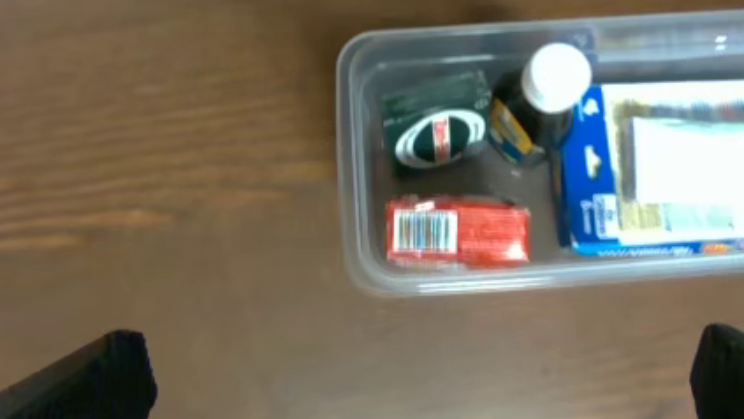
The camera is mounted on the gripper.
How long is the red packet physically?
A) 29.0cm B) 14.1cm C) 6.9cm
C) 6.9cm
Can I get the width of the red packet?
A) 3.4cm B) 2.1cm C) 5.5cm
A) 3.4cm
